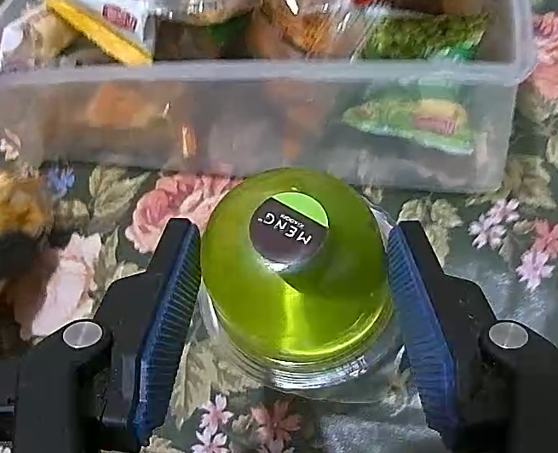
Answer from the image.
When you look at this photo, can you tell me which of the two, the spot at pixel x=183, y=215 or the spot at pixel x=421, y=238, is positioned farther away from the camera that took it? The more distant is the spot at pixel x=183, y=215.
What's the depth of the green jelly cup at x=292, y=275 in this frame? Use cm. It's 10.9 cm away.
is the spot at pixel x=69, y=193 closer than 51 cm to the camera yep
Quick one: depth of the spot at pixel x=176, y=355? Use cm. Approximately 9.6 cm.
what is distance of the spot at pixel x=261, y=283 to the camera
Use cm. Approximately 11.5 cm.
